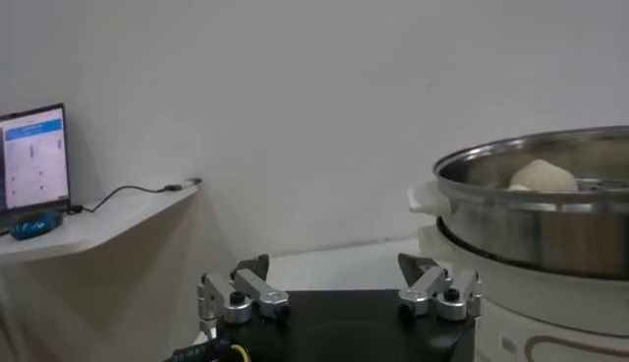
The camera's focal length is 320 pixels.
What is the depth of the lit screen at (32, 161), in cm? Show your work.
Physical size ≈ 21.8 cm
Edge pixels: (29, 111), (35, 206)
Size in pixels = √((35 − 29)² + (206 − 111)²) = 95 px
Depth = focal length × physical size / size in pixels = 320 × 21.8 / 95 = 73.4 cm
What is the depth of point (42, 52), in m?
0.711
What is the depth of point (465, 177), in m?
0.469
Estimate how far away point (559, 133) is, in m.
0.467
